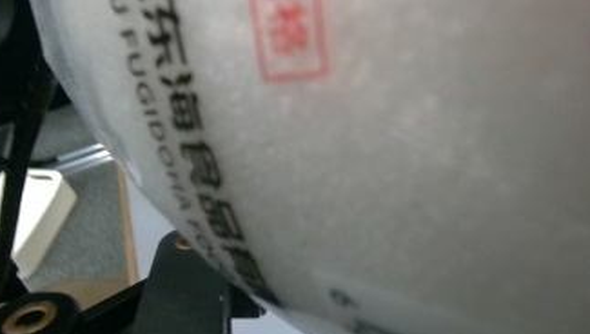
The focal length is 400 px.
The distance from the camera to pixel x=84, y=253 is 976 mm.
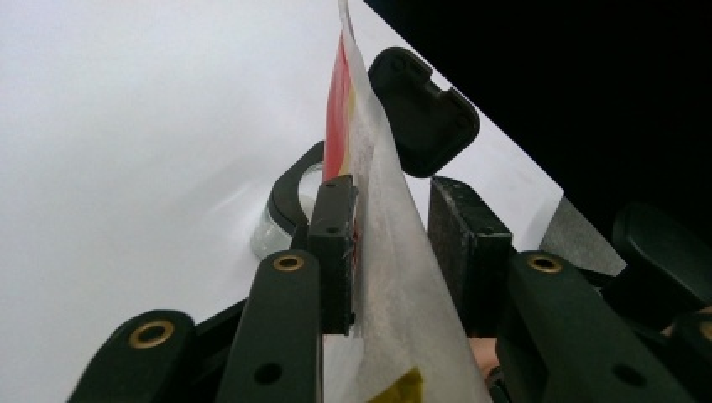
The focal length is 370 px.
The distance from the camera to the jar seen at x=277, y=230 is 232 mm.
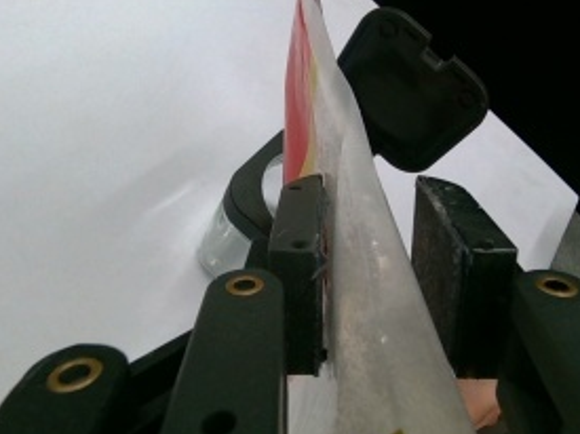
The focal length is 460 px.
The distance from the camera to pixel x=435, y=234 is 91 mm.
